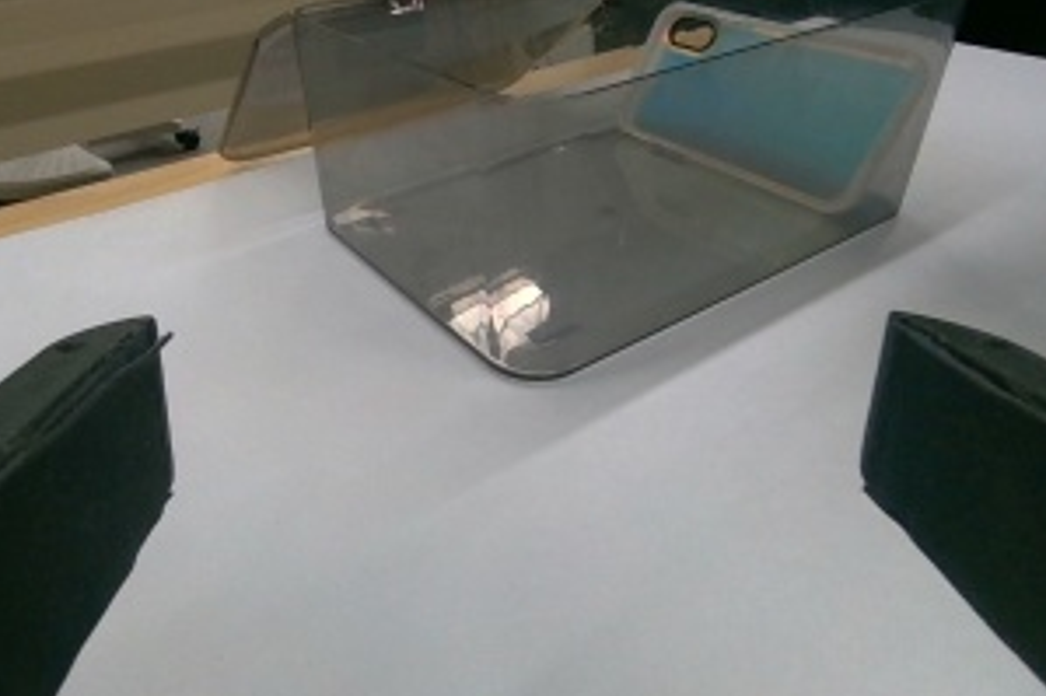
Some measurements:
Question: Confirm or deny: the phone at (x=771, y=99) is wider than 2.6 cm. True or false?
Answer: true

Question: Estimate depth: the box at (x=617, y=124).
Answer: Looks like 21.4 cm.

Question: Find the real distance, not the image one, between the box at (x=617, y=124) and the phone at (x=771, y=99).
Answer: About 6.9 cm.

